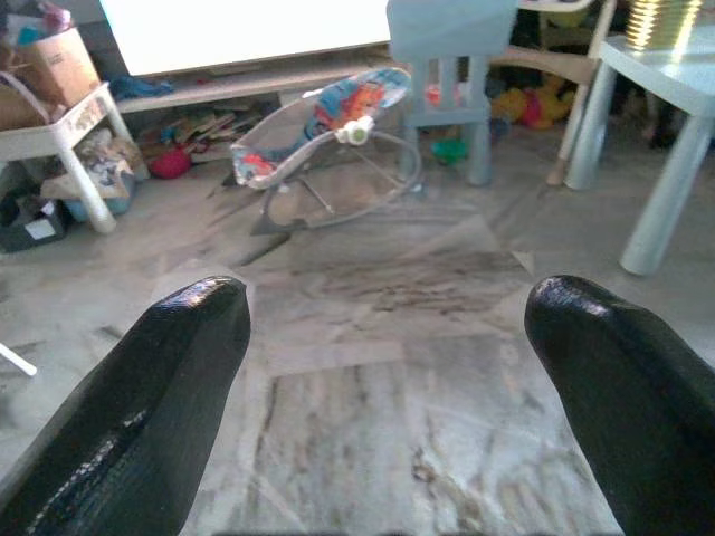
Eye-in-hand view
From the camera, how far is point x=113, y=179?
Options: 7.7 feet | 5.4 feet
5.4 feet
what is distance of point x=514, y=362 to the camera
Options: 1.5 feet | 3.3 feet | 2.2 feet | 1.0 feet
3.3 feet
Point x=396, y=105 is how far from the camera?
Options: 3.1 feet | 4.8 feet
4.8 feet
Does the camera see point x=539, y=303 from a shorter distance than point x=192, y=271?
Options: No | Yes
Yes
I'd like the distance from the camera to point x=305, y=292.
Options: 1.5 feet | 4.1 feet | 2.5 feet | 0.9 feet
4.1 feet
